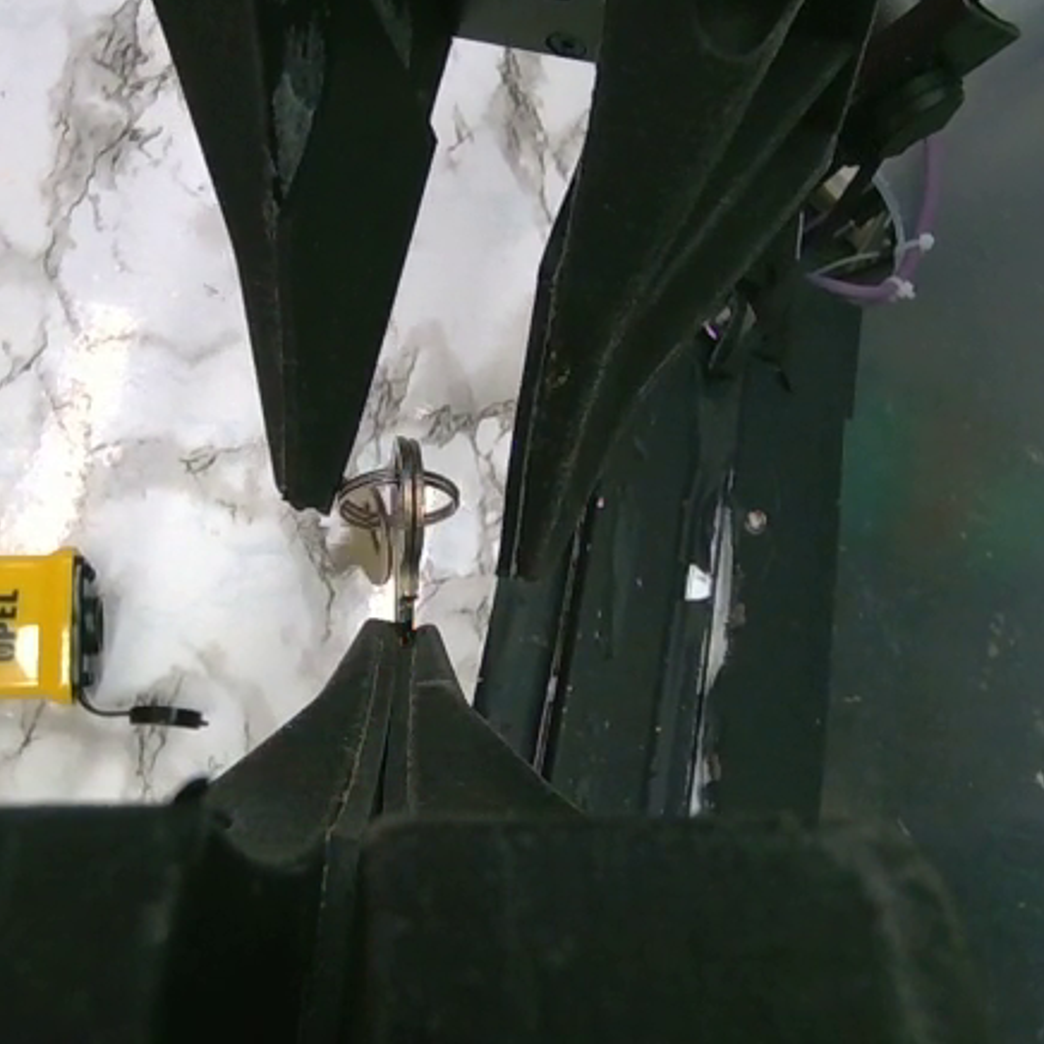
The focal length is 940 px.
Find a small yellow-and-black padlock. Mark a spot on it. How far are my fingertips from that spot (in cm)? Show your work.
Where the fingertips would meet: pixel (402, 647), depth ≈ 14.9 cm
Small yellow-and-black padlock: pixel (29, 611), depth ≈ 28.5 cm
Forward = object depth − fingertip depth = 28.5 − 14.9 = 13.6 cm
Right of the fingertips ≈ -11.9 cm
Down from the fingertips ≈ 0.7 cm
Distance = √(forward² + right² + down²) = √(13.6² + (-11.9)² + 0.7²) = 18.1 cm
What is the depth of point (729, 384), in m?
0.434
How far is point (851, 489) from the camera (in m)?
0.444
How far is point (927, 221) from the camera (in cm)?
50.7
